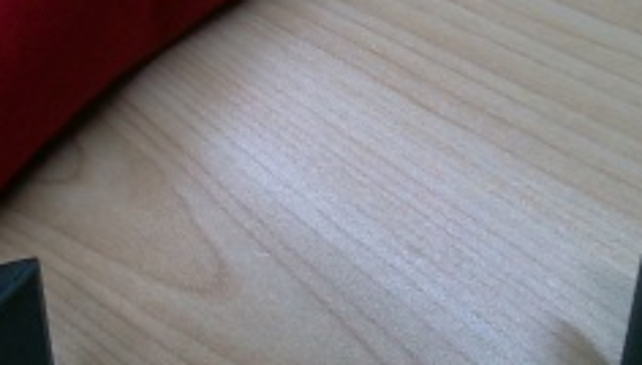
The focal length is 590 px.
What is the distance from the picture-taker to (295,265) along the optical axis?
105 mm

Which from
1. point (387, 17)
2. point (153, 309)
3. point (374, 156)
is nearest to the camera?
point (153, 309)

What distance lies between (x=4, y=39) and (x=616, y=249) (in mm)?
113

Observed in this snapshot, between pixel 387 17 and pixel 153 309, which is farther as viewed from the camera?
pixel 387 17

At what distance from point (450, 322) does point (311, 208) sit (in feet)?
0.106

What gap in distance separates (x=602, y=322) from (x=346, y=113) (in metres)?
0.062

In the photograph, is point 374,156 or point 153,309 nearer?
point 153,309

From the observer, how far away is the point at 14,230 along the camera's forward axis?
0.105 m

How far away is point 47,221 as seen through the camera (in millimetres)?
106

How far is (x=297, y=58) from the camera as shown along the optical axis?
0.131 m

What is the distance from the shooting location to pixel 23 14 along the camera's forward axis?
0.317 ft

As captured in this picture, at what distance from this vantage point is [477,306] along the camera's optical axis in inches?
4.10

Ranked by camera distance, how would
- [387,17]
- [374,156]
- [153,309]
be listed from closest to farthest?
[153,309]
[374,156]
[387,17]

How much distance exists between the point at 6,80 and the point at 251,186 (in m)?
0.046

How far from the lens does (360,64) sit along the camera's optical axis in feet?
0.431

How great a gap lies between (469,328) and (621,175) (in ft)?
0.153

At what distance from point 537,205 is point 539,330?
25 mm

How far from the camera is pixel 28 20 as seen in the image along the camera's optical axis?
9.7 cm

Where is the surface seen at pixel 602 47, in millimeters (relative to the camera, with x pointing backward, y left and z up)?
(-139, -62, 29)

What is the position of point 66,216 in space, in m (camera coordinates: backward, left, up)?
(-0.107, 0.048, -0.006)

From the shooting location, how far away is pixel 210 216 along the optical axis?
0.109 metres

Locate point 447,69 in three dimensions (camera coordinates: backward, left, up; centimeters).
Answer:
(-13.2, -2.7, 2.4)
